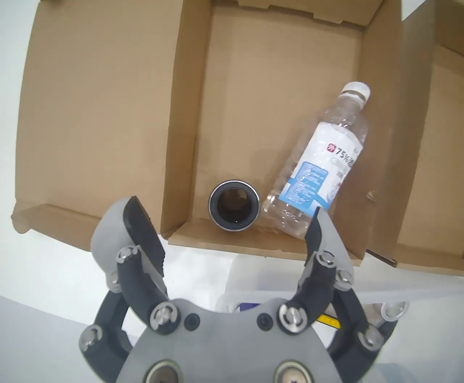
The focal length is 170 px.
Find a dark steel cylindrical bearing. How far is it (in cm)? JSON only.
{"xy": [234, 201], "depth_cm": 23.2}
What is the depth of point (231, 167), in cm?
23.3
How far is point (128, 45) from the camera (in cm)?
17.3
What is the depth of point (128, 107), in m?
0.18
